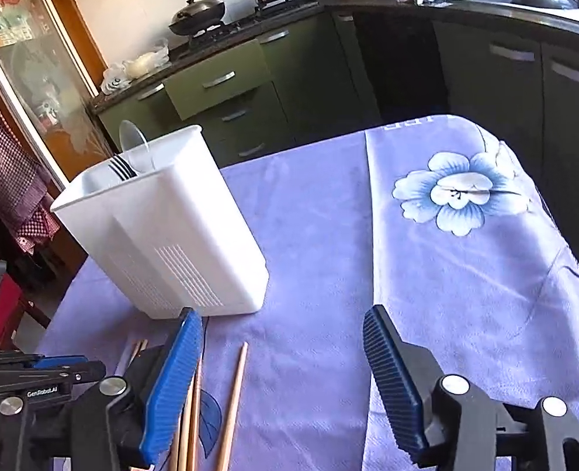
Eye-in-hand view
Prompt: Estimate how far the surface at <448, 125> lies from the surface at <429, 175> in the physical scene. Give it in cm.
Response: Just about 12 centimeters.

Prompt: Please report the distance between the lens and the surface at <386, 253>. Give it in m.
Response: 0.31 meters from the camera.

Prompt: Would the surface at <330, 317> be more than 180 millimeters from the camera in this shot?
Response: yes

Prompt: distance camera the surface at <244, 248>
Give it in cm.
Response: Its depth is about 29 centimeters.

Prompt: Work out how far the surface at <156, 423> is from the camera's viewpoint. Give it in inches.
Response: It's 3 inches away.

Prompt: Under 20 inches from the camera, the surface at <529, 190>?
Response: yes

